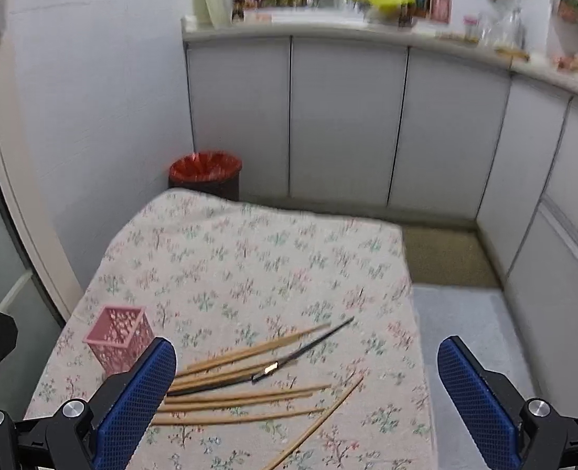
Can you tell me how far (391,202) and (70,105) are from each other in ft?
3.783

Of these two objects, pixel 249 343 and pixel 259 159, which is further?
pixel 259 159

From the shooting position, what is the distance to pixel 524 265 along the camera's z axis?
0.800 meters

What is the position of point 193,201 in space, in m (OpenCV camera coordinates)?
(-0.233, -0.084, 0.769)

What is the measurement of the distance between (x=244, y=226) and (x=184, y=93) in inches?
27.94

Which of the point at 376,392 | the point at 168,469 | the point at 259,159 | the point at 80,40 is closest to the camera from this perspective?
the point at 168,469

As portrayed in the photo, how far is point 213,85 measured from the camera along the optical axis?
3.617ft

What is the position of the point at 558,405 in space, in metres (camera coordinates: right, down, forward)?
(0.651, 0.408, 0.496)

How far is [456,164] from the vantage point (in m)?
1.107

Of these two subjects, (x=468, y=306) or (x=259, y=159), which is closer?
(x=468, y=306)

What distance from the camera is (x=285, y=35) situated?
0.959 meters

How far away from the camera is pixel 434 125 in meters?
1.042

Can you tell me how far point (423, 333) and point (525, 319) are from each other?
335 mm

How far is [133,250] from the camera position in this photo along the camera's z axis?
636 millimetres

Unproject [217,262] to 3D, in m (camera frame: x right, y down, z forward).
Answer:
(-0.142, 0.054, 0.633)

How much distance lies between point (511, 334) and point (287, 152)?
40.46 inches

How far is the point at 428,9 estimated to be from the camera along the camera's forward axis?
122.2cm

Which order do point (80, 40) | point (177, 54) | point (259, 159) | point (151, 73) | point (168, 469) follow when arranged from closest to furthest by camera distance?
point (168, 469) → point (80, 40) → point (151, 73) → point (177, 54) → point (259, 159)

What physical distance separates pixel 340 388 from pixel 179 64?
1135 millimetres

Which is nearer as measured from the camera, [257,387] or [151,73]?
[257,387]

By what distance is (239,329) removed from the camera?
502 millimetres

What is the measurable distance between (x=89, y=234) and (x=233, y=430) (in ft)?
2.049

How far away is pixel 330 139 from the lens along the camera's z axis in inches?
45.42
